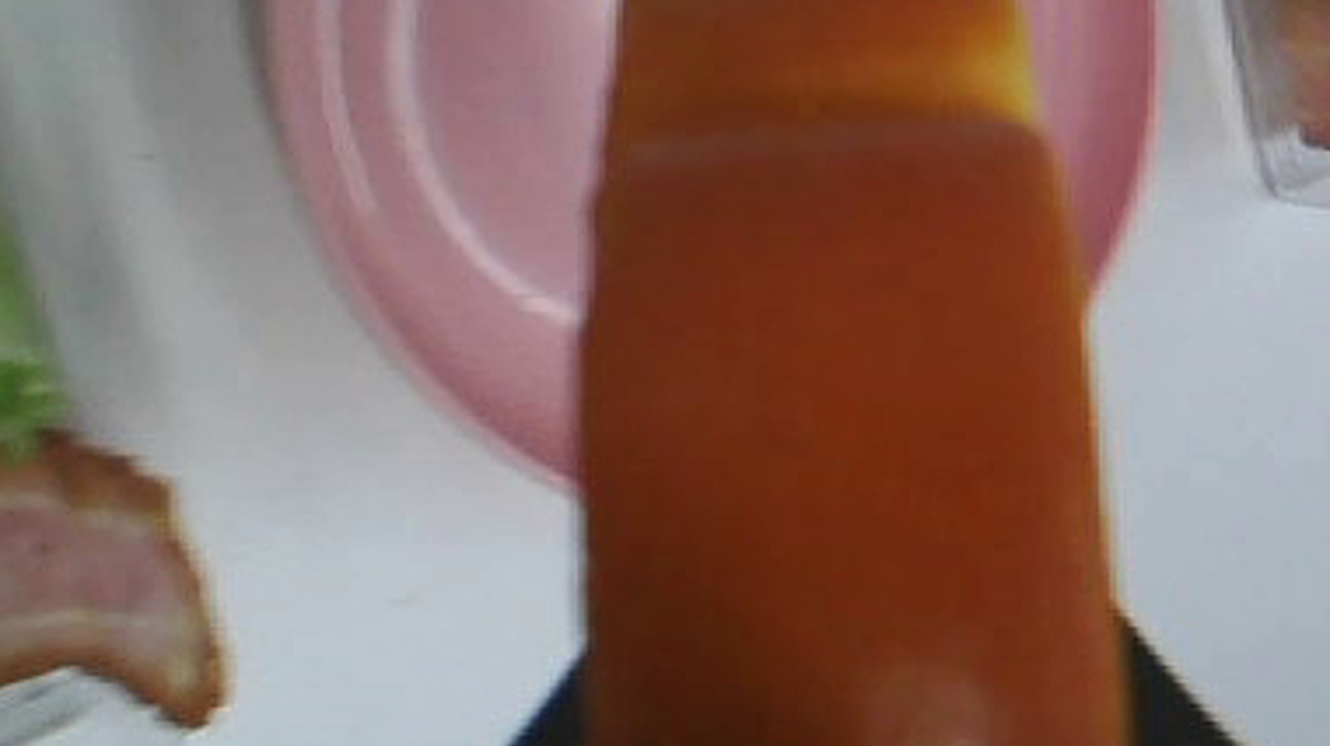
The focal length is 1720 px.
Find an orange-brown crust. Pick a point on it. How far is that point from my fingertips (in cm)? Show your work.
Where the fingertips would meet: at (846, 668), depth ≈ 12.1 cm
Orange-brown crust: at (834, 499), depth ≈ 6.3 cm
Forward = object depth − fingertip depth = 6.3 − 12.1 = -5.8 cm
Right of the fingertips ≈ 0.0 cm
Down from the fingertips ≈ -2.1 cm
Distance = √(forward² + right² + down²) = √((-5.8)² + 0.0² + (-2.1)²) = 6.2 cm
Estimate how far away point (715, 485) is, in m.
0.06
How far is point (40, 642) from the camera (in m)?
0.30
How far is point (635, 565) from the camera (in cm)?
6.3
